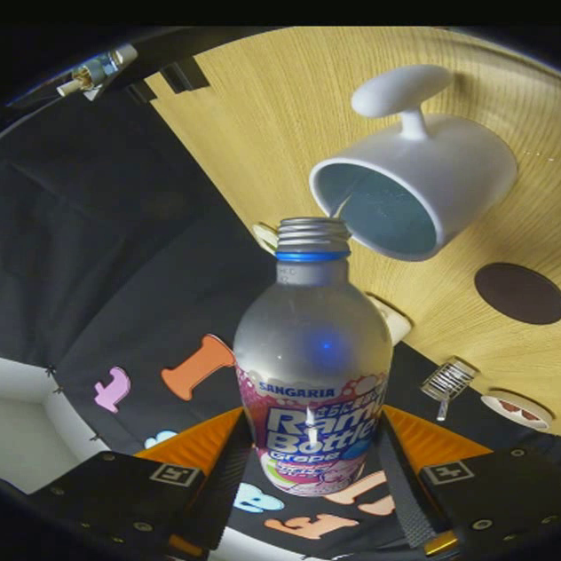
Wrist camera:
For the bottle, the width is 2.3 inches.
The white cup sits 3.2 inches from the camera.
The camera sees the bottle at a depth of 3.6 inches.
